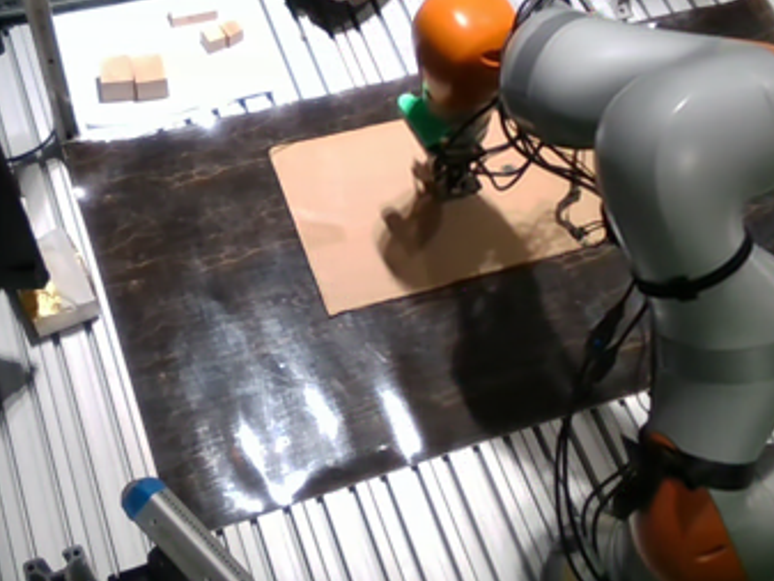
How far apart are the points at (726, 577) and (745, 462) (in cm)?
11.0
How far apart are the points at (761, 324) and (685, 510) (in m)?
0.18
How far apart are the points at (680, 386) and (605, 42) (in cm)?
33.0
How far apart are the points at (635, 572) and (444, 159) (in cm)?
63.7
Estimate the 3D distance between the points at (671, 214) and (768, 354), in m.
0.16
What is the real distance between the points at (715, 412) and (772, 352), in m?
0.07
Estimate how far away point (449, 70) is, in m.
1.18
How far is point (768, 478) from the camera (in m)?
0.97
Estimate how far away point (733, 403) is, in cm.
91.6
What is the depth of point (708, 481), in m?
0.93
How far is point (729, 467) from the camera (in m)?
0.93
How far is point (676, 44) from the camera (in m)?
0.96
